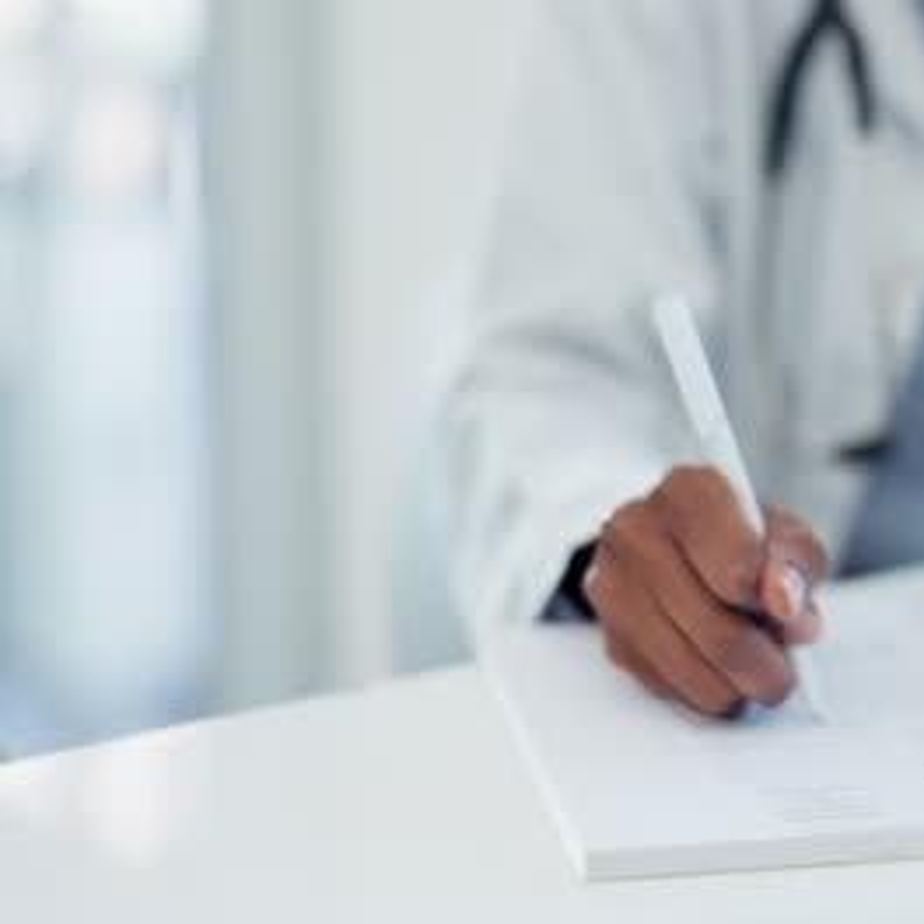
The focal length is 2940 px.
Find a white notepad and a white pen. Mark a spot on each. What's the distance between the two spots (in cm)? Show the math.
White notepad: at (764, 764), depth ≈ 82.4 cm
White pen: at (722, 446), depth ≈ 86.3 cm
Offset across the image ≈ 9.1 cm
Depth offset = 86.3 − 82.4 = 3.9 cm
Straight-line distance = √(offset across the image² + depth offset²) = √(9.1² + 3.9²) = 9.9 cm
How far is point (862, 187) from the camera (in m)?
1.242
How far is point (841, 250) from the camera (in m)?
1.249
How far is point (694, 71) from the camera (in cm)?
122.2
